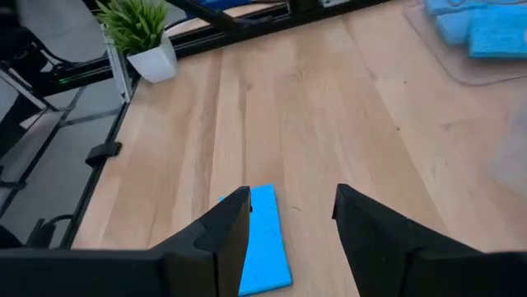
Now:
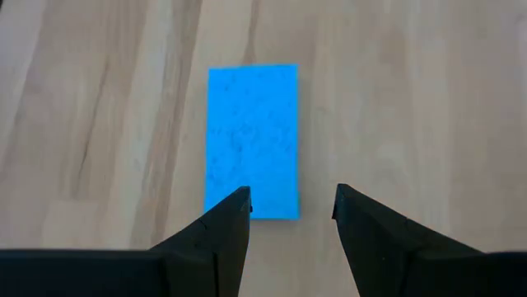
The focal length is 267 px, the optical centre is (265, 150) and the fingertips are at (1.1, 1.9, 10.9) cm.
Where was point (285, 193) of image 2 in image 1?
[278, 265]
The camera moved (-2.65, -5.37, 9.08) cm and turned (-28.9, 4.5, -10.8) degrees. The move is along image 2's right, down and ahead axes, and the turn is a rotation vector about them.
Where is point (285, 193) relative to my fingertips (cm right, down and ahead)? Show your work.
Match in image 1: (278, 265)
Lens distortion: small
Without the rotation = (278, 265) rotated by (28.9, -4.5, 10.8) degrees = (249, 123)
Parallax in y = 123 - 193 = -70 px
Pixels from centre = 123 - 150 = -27 px
Depth = (focal length * move down - pixels from centre * move ahead) / parallax = (267 * (-5.37) - (-27) * 9.08) / (-70) = (-1433.79 - (-245.16)) / (-70) = -1188.63 / (-70) = 17.0 cm
Right of the camera = (x - centre x) * depth / focal length = (285 - 265) * 17.0 / 267 = 1.3 cm
Down from the camera = (y - centre y) * depth / focal length = (193 - 150) * 17.0 / 267 = 2.7 cm
From the fingertips = (right, down, depth) - fingertips = (1.3, 2.7, 17.0) - (1.1, 1.9, 10.9) = (0.2, 0.8, 6.1) cm
Between the fingers? no
